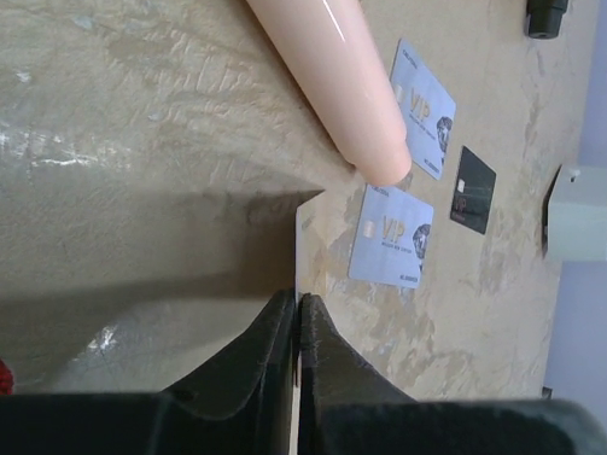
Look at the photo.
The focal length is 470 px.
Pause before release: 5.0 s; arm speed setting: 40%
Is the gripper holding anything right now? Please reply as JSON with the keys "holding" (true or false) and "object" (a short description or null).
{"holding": true, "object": "thin flat card-like item seen nearly edge-on"}
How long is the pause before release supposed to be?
5.0 s
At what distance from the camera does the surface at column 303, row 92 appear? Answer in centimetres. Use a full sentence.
Along the camera's viewing axis, the surface at column 303, row 92 is 18.2 cm out.
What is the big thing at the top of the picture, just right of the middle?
A smooth pink cylinder
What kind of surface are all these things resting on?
A glossy, mottled beige-brown surface
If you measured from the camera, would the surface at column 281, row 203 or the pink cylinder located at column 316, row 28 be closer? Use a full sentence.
Comparing how far the surface at column 281, row 203 and the pink cylinder located at column 316, row 28 are from the camera, the nearer is the pink cylinder located at column 316, row 28.
